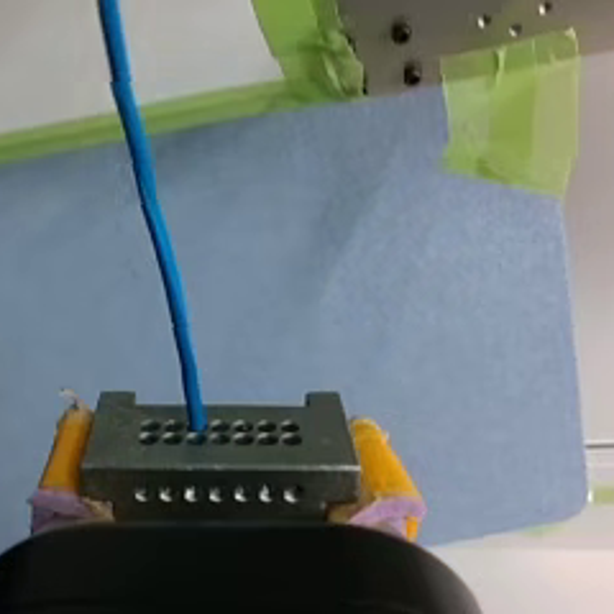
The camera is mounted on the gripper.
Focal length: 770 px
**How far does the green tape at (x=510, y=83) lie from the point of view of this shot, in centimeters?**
The camera is 43.9 cm from the green tape at (x=510, y=83).

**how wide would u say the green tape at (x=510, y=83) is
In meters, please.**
0.070 m wide.

